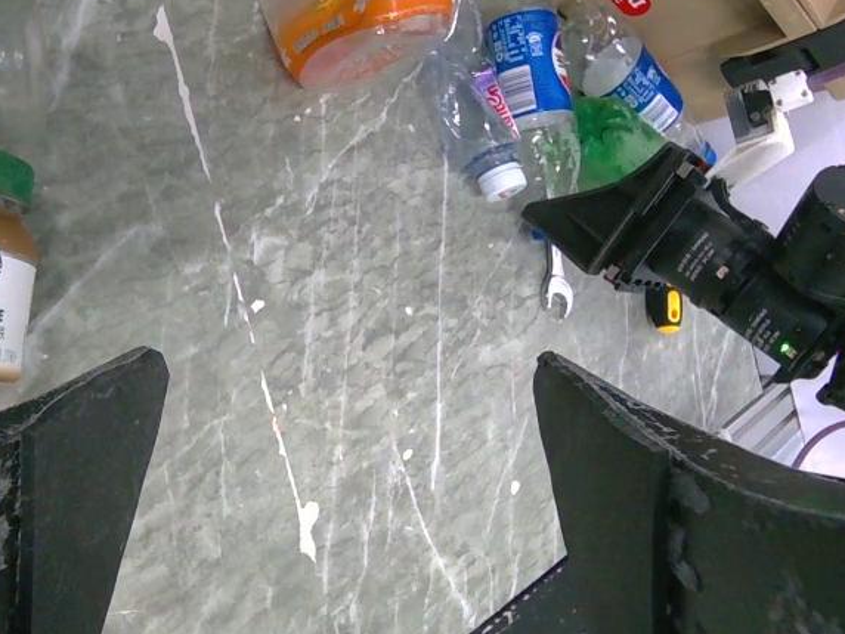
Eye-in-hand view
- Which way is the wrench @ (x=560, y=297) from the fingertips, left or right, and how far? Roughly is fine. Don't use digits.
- right by sixteen centimetres
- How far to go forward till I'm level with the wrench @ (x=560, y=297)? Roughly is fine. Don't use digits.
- twenty-five centimetres
